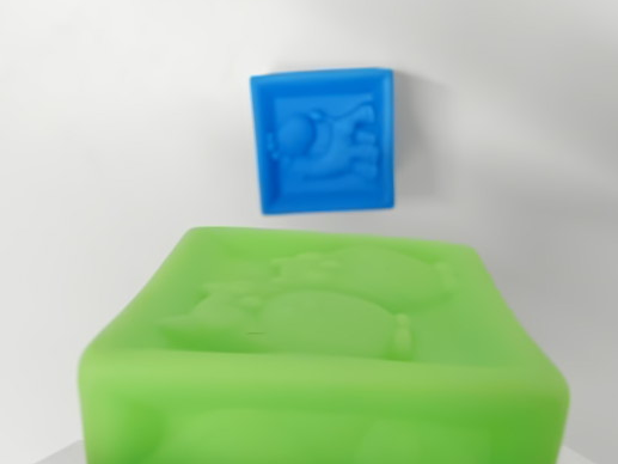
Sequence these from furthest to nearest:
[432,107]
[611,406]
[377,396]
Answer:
[611,406]
[432,107]
[377,396]

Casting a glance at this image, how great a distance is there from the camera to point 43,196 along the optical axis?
0.979 feet

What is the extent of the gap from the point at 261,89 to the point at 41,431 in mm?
224

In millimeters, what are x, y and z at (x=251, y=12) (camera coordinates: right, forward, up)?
(-25, 275, 98)

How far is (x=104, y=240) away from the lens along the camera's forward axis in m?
0.302

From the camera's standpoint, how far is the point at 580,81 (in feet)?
0.898

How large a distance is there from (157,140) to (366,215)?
0.105 m

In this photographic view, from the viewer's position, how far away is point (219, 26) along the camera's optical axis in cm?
27.7

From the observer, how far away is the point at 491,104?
0.278 metres

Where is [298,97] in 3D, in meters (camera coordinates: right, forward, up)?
(-0.004, 0.236, 0.052)

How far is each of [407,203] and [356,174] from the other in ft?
0.185

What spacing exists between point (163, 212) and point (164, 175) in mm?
18

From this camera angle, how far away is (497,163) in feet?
0.932

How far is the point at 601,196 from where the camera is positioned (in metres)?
0.285

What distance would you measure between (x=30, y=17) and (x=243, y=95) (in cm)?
9.9

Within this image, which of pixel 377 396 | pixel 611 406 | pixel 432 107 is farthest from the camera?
pixel 611 406

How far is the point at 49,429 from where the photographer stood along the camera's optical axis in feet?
1.076

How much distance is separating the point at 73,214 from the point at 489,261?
20.4cm

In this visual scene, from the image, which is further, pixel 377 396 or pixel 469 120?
pixel 469 120

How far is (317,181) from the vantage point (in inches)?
9.61

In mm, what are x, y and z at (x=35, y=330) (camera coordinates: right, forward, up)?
(-139, 315, -50)

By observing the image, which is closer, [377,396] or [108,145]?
[377,396]

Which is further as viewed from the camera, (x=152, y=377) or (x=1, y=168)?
(x=1, y=168)
